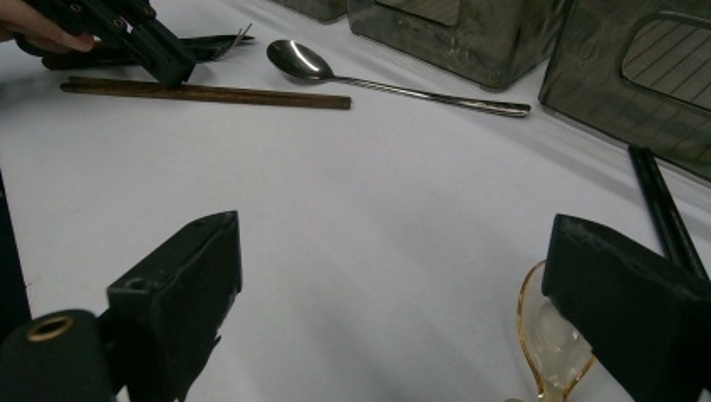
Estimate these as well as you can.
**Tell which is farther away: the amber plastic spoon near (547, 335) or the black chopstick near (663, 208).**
black chopstick

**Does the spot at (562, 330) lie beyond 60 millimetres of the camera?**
yes

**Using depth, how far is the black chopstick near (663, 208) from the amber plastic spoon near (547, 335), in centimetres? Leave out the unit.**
8.2

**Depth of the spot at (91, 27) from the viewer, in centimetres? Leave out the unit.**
24.1

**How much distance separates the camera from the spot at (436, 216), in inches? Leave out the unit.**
6.8

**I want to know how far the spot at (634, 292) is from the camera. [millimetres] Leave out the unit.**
66

